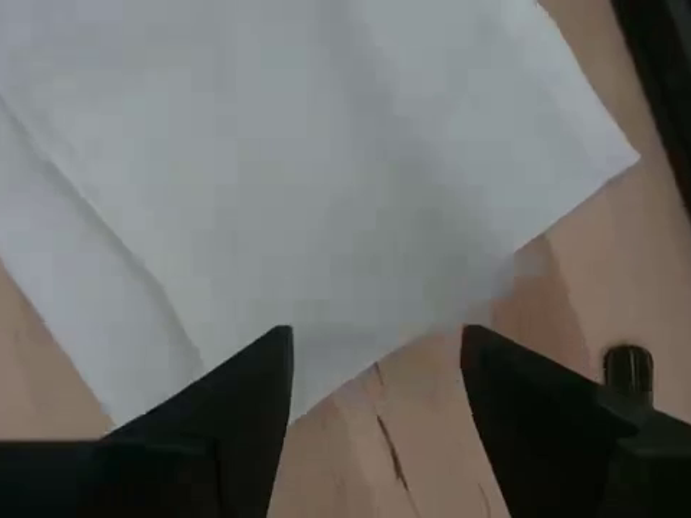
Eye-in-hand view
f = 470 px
How much distance separates the camera from the spot at pixel [107, 138] (centimeters)?
Somewhere near 15.2 centimetres.
Kindly provide the distance between the spot at pixel [148, 112] and the spot at pixel [267, 42]. Use centimeters.
About 4.6 centimetres, straight-line.
Straight-line distance, the spot at pixel [657, 51] to the spot at pixel [36, 156] (centimeters)?
Approximately 21.3 centimetres.
the camera and the spot at pixel [36, 156] less than 40 centimetres apart?
Yes
Can you tell how far the spot at pixel [590, 110] is from the camera (centimeters)?
Roughly 16.7 centimetres.
Does the gap between the lens and the spot at pixel [380, 359] exceed 10 centimetres?
Yes
Please tell me the depth of the spot at pixel [267, 42] as seen from the camera. Use centimeters.
The camera is 15.8 centimetres from the spot at pixel [267, 42].
Where along the depth axis is the spot at pixel [657, 51], counting from the camera (centimeters)?
I'd estimate 16.2 centimetres.
